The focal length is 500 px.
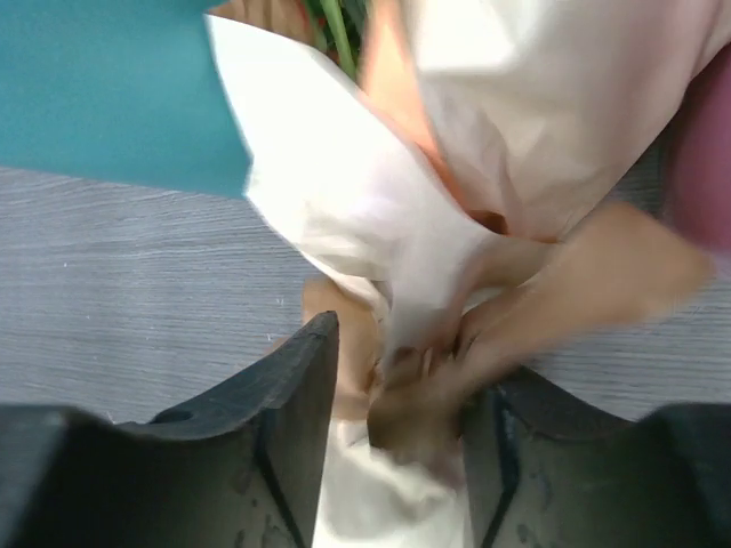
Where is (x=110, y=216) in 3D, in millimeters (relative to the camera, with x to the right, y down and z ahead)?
(-174, -39, 351)

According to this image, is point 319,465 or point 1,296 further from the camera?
point 1,296

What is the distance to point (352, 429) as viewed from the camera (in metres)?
0.143

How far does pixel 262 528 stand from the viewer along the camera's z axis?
7.9 cm

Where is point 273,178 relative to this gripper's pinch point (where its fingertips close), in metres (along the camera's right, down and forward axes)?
(-0.039, -0.049, 0.017)

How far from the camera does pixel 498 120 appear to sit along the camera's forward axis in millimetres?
110

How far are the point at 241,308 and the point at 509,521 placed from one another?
232 mm

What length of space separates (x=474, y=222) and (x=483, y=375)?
0.038 metres

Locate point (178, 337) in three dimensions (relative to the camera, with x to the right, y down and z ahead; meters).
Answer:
(-0.117, 0.040, 0.321)

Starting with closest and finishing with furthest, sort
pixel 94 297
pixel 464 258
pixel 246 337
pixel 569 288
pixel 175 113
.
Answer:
pixel 569 288 < pixel 464 258 < pixel 175 113 < pixel 246 337 < pixel 94 297

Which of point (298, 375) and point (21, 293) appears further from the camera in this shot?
point (21, 293)

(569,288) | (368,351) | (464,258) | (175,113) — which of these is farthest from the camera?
(175,113)

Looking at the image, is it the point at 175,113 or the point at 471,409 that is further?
the point at 175,113

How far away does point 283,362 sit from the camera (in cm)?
10.8

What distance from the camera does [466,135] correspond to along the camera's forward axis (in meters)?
0.114

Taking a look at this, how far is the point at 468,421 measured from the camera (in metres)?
0.121

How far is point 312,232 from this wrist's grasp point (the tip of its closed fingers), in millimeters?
40

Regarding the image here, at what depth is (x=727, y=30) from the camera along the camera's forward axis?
0.102 meters

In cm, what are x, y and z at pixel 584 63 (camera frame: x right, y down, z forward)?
(4.4, -4.3, 9.6)

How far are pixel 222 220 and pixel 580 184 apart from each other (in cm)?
22.1

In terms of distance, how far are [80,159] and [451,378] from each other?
14.6 cm

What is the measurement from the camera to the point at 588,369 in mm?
190

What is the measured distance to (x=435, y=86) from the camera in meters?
0.110

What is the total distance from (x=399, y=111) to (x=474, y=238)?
0.038 m

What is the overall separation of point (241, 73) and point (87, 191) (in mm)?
252

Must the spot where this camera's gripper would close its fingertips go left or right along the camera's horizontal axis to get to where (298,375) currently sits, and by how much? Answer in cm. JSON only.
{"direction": "left", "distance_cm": 2.2}

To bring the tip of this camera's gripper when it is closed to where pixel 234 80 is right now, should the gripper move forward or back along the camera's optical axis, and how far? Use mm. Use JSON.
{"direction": "forward", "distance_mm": 21}
